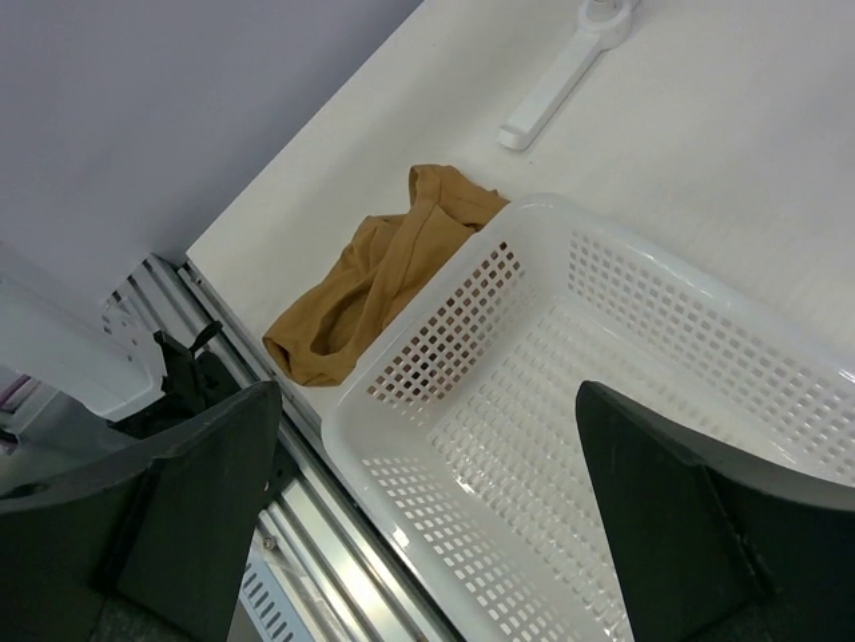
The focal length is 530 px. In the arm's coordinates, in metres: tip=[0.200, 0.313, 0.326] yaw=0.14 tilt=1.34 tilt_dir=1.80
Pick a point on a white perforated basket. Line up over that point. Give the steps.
White perforated basket: at (452, 440)
Going straight down, the gripper lands at: (575, 511)
Gap right in the image ≈ -0.098 m
Gap up in the image ≈ 0.064 m
Image right, in the arm's axes = (cos(yaw), sin(yaw)) = (cos(0.14), sin(0.14)) = (0.990, 0.140)
Image up, in the arm's axes = (-sin(yaw), cos(yaw)) = (-0.140, 0.990)
Move = gap right · image right + gap up · image up = -0.098 · (0.990, 0.140) + 0.064 · (-0.140, 0.990) = (-0.106, 0.050) m
Goal = tip + move = (0.200, 0.313) + (-0.106, 0.050) = (0.094, 0.363) m
Length of the move = √((-0.106)² + 0.050²) = 0.117 m
Lined up already (within 0.02 m)? 0.117 ≥ 0.02, so no
